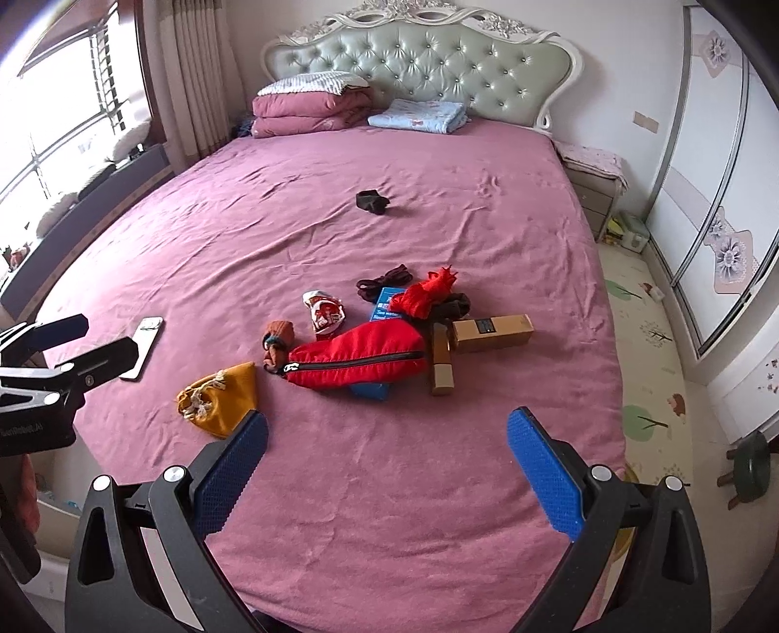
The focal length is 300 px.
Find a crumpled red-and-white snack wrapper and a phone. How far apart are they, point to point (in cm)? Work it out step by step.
Crumpled red-and-white snack wrapper: pixel (325, 313), depth: about 46.8 cm
Phone: pixel (142, 346), depth: about 46.1 cm
Offset in the image plane: about 40.7 cm
Depth offset = 46.8 - 46.1 = 0.7 cm
Distance = sqrt(offset in the image plane^2 + depth offset^2) = sqrt(40.7^2 + 0.7^2) = 40.7 cm
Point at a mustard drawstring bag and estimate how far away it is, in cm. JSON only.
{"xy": [222, 404], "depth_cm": 36.0}
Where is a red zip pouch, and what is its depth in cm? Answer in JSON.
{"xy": [358, 357], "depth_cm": 38.0}
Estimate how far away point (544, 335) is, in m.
0.454
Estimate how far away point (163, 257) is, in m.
0.661
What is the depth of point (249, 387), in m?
0.394
